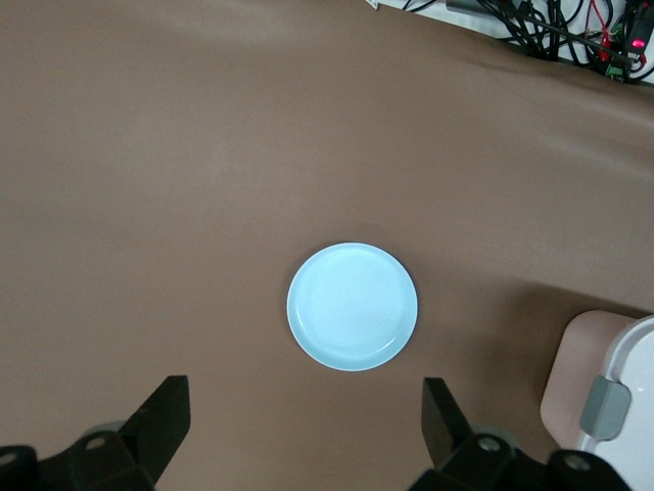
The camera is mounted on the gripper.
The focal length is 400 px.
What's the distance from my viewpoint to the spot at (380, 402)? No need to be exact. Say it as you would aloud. Five hundred ninety-four millimetres.
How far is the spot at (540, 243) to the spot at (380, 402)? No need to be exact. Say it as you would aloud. Three hundred thirty millimetres.
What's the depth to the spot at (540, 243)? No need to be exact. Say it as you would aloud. Five hundred seventy millimetres.
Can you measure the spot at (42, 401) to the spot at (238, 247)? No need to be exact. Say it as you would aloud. Three hundred ninety-six millimetres.
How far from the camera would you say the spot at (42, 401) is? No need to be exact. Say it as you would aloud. Six hundred eleven millimetres.
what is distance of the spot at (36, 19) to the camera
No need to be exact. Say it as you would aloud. Five hundred seventy millimetres.
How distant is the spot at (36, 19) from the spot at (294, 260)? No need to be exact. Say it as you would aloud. Five hundred ten millimetres.
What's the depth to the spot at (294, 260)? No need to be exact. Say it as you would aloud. Five hundred eighty-three millimetres.
